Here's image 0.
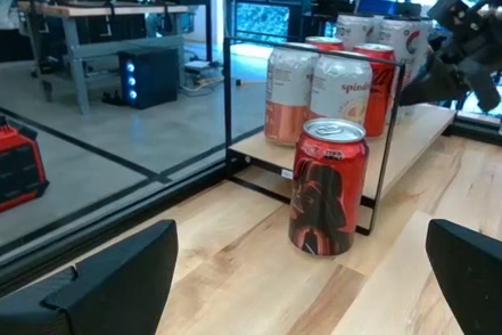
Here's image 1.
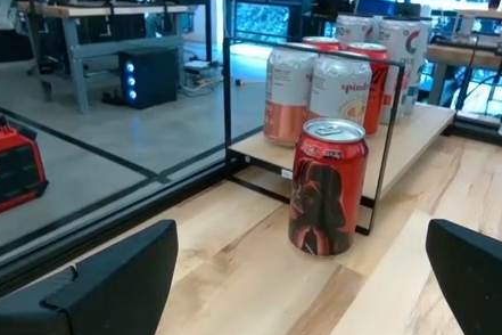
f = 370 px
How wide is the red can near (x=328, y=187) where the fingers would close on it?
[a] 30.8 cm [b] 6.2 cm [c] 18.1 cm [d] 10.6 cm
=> b
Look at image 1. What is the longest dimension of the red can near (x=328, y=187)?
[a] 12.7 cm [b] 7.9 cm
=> a
